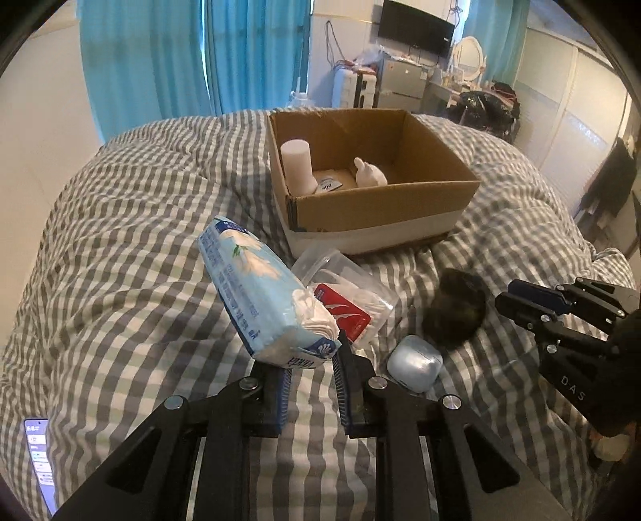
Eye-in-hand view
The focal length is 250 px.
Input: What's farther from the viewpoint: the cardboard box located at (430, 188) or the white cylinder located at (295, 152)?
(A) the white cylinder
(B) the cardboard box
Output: A
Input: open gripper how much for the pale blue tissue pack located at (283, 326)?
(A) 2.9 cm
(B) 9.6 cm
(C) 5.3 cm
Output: A
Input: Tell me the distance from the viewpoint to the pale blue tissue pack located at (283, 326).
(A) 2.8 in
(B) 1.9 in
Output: A
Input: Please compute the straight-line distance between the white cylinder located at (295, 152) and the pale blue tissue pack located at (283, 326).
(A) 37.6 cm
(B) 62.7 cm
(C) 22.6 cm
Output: C
